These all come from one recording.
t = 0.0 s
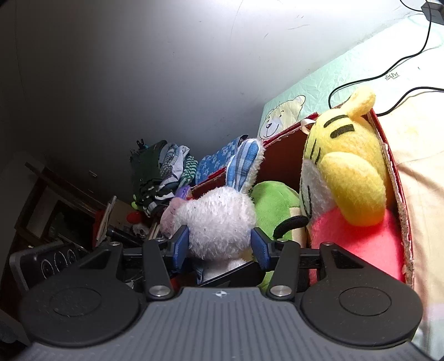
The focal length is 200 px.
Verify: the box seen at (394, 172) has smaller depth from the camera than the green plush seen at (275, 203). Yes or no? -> Yes.
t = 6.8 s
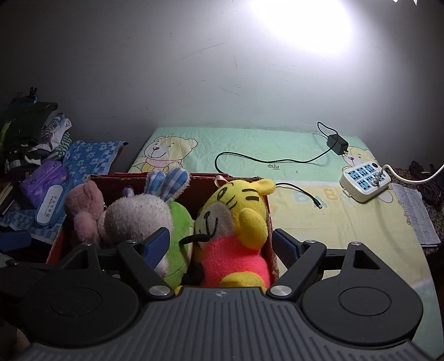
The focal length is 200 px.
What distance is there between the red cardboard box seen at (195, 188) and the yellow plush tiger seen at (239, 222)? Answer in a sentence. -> Measured in 3D, the distance from the red cardboard box seen at (195, 188) to the yellow plush tiger seen at (239, 222) is 10.9cm.
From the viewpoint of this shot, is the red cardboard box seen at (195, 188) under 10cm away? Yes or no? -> No.
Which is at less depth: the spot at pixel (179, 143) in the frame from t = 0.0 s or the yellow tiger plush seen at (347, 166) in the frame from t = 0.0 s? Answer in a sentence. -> Out of the spot at pixel (179, 143) in the frame from t = 0.0 s and the yellow tiger plush seen at (347, 166) in the frame from t = 0.0 s, closest to the camera is the yellow tiger plush seen at (347, 166) in the frame from t = 0.0 s.
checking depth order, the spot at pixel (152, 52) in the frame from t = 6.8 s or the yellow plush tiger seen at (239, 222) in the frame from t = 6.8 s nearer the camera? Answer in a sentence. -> When the spot at pixel (152, 52) in the frame from t = 6.8 s and the yellow plush tiger seen at (239, 222) in the frame from t = 6.8 s are compared by distance to the camera, the closer is the yellow plush tiger seen at (239, 222) in the frame from t = 6.8 s.
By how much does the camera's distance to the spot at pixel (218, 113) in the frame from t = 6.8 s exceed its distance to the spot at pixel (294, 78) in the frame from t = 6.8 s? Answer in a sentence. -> The depth of the spot at pixel (218, 113) in the frame from t = 6.8 s exceeds that of the spot at pixel (294, 78) in the frame from t = 6.8 s by 9.9cm.
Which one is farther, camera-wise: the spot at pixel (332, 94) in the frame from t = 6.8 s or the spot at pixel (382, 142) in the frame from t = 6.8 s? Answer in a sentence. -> Given the spot at pixel (332, 94) in the frame from t = 6.8 s and the spot at pixel (382, 142) in the frame from t = 6.8 s, the farther one from the lens is the spot at pixel (382, 142) in the frame from t = 6.8 s.
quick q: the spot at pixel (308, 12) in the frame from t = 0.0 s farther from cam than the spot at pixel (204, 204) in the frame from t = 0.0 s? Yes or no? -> Yes.
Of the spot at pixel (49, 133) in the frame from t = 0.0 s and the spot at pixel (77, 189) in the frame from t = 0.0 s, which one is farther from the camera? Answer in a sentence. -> Given the spot at pixel (77, 189) in the frame from t = 0.0 s and the spot at pixel (49, 133) in the frame from t = 0.0 s, the farther one from the lens is the spot at pixel (77, 189) in the frame from t = 0.0 s.
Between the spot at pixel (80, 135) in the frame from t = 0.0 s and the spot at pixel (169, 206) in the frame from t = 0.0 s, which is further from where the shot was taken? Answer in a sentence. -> Measured from the camera, the farther of the spot at pixel (169, 206) in the frame from t = 0.0 s and the spot at pixel (80, 135) in the frame from t = 0.0 s is the spot at pixel (80, 135) in the frame from t = 0.0 s.
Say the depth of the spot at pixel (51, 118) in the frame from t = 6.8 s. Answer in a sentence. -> From the lens, the spot at pixel (51, 118) in the frame from t = 6.8 s is about 50.1cm away.
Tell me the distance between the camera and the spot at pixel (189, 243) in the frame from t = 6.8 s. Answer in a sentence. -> The camera is separated from the spot at pixel (189, 243) in the frame from t = 6.8 s by 25.9cm.
